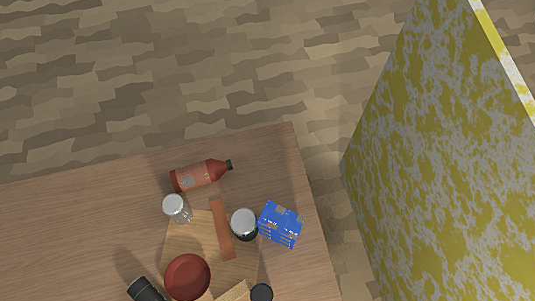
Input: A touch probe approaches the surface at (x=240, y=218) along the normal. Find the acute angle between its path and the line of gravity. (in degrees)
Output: 0°
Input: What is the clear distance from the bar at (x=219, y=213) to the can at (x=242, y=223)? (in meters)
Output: 0.01 m
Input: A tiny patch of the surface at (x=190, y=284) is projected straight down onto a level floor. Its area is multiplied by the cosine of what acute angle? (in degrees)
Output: 0°
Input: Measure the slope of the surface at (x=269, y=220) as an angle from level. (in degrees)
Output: 1°
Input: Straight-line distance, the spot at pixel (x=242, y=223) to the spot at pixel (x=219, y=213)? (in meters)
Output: 0.14 m
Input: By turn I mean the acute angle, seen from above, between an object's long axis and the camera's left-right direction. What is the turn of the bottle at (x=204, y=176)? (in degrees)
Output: 18°
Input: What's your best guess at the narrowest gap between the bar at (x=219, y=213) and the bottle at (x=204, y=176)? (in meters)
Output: 0.05 m
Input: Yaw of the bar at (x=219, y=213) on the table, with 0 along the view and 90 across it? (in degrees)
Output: 13°
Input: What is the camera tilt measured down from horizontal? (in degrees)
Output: 69°
